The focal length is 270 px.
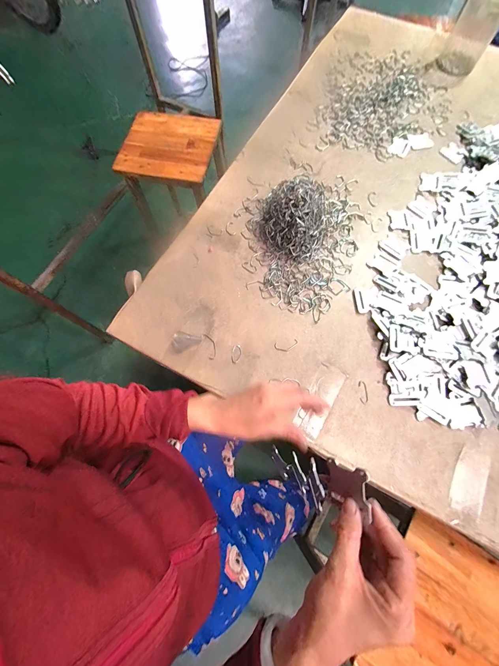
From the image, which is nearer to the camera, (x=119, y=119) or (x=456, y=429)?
(x=456, y=429)

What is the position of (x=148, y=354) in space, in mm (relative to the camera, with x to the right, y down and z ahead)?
(-178, 38, 469)

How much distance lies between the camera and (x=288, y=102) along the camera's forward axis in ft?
2.215

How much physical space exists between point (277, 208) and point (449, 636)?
0.826m

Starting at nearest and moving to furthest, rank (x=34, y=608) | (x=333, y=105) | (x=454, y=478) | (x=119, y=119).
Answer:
(x=34, y=608), (x=454, y=478), (x=333, y=105), (x=119, y=119)

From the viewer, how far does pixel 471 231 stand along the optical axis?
529 millimetres

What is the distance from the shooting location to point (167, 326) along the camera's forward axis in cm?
48.8

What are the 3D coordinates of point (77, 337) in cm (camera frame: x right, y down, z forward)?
(-88.6, 2.5, 136.4)

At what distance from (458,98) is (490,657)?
1.185 metres

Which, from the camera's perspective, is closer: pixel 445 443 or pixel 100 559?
pixel 100 559

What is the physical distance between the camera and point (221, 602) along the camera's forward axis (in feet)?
1.305

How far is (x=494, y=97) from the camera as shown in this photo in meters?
0.672

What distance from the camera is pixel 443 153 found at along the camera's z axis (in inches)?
24.58

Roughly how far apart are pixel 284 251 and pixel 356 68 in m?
0.631

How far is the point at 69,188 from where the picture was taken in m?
1.718

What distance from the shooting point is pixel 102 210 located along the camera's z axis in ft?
3.677

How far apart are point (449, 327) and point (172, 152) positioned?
914 millimetres

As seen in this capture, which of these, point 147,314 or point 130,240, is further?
point 130,240

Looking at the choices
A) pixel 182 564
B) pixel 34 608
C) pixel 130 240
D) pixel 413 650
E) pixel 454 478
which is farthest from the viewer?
pixel 130 240

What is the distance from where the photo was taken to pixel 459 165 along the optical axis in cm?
60.9

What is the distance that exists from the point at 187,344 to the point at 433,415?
423 millimetres

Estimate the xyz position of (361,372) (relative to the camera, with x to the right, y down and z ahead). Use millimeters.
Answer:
(193, 69, 458)

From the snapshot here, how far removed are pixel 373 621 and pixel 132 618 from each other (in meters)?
0.179
